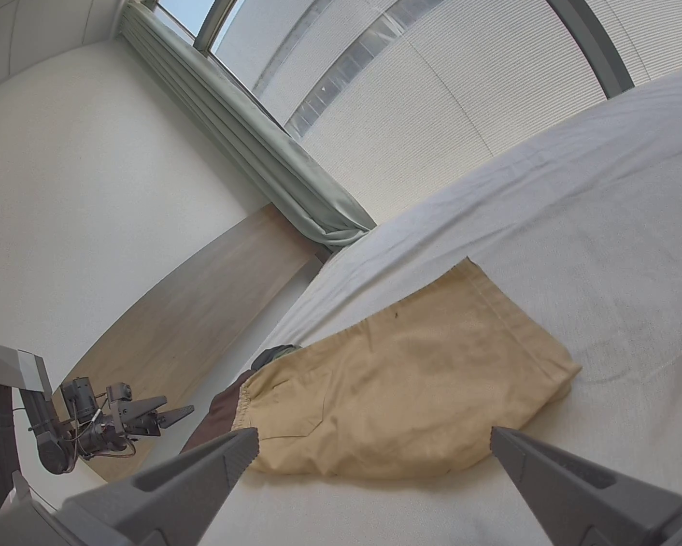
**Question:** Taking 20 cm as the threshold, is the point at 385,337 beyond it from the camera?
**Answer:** Yes

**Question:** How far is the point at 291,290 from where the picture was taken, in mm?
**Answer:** 1336

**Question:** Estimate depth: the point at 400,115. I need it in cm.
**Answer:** 103.8

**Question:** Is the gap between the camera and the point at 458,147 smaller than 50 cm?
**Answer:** No

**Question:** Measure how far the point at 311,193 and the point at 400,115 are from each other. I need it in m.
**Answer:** 0.578

